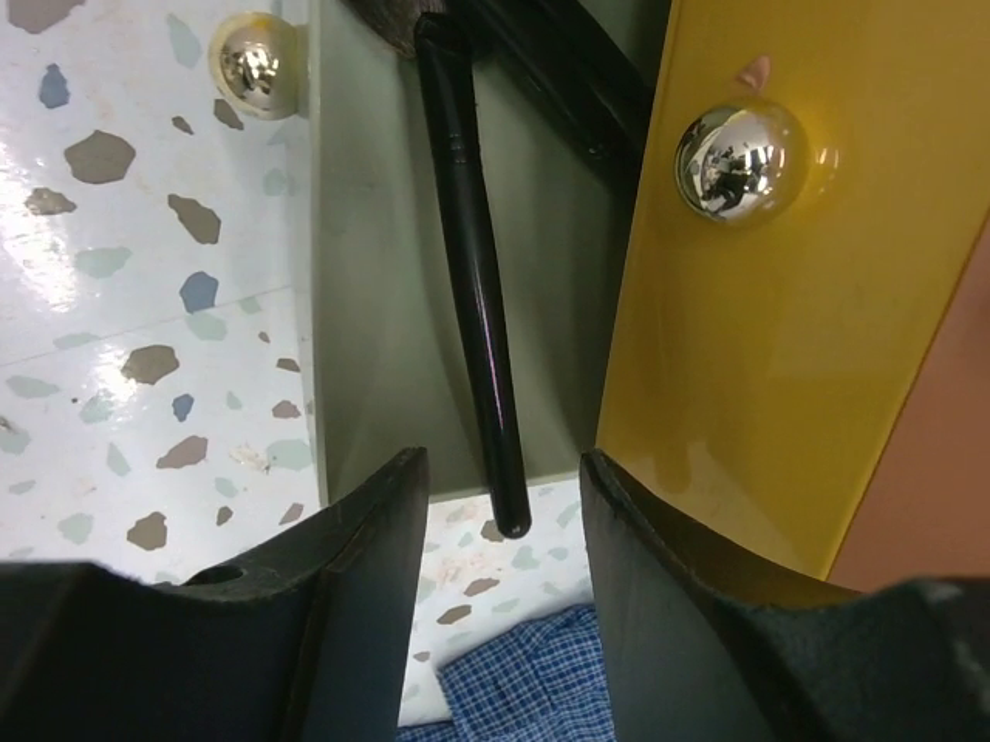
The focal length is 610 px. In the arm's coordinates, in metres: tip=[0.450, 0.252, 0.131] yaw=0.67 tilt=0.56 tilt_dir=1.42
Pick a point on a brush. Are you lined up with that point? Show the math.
Brush: pixel (418, 30)
Spot straight below the gripper: (424, 351)
Error right in the picture ≈ 0.010 m
Error up in the picture ≈ 0.092 m
Picture right, in the arm's axes = (cos(yaw), sin(yaw)) = (cos(0.67), sin(0.67)) = (0.784, 0.621)
Picture up, in the arm's axes = (-sin(yaw), cos(yaw)) = (-0.621, 0.784)
Move = error right * picture right + error up * picture up = 0.010 * (0.784, 0.621) + 0.092 * (-0.621, 0.784) = (-0.049, 0.078) m
Goal = tip + move = (0.450, 0.252) + (-0.049, 0.078) = (0.401, 0.330) m
Length of the move = sqrt((-0.049)^2 + 0.078^2) = 0.092 m
Lined up (within 0.02 m)? 0.092 >= 0.02, so no
